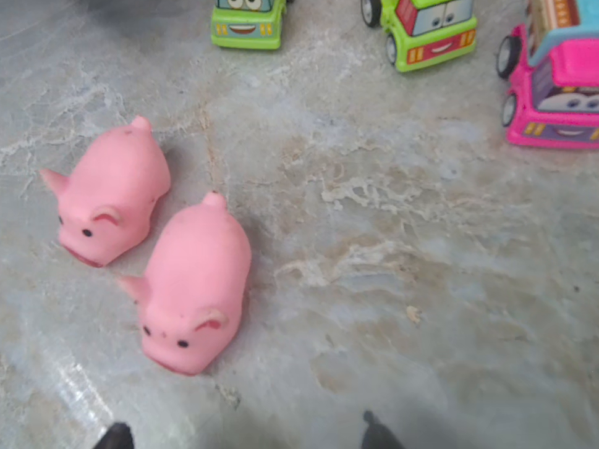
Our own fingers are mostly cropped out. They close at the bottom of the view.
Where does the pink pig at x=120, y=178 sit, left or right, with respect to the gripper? left
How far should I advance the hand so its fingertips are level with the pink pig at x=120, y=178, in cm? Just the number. 6.4
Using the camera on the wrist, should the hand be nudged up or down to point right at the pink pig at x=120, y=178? up
